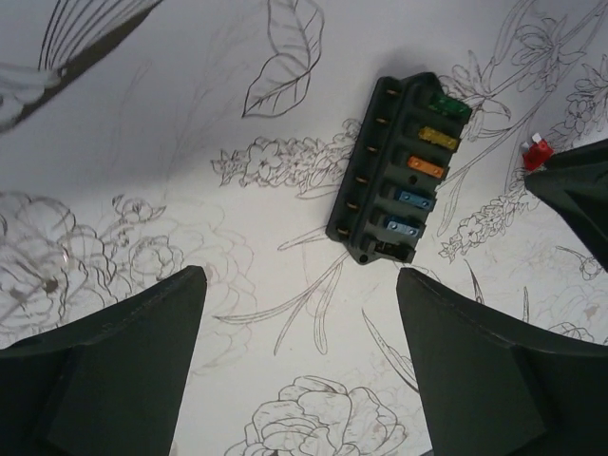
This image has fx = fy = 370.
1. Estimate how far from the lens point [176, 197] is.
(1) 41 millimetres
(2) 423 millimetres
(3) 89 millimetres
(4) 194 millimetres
(4) 194 millimetres
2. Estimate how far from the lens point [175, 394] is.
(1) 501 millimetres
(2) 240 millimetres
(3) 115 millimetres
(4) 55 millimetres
(3) 115 millimetres
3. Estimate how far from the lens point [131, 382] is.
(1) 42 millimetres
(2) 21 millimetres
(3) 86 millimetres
(3) 86 millimetres
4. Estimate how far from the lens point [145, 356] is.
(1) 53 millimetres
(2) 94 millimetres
(2) 94 millimetres
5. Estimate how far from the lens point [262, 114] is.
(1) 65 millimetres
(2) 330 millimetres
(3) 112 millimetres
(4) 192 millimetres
(4) 192 millimetres
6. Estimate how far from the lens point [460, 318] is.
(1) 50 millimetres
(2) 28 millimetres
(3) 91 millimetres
(3) 91 millimetres
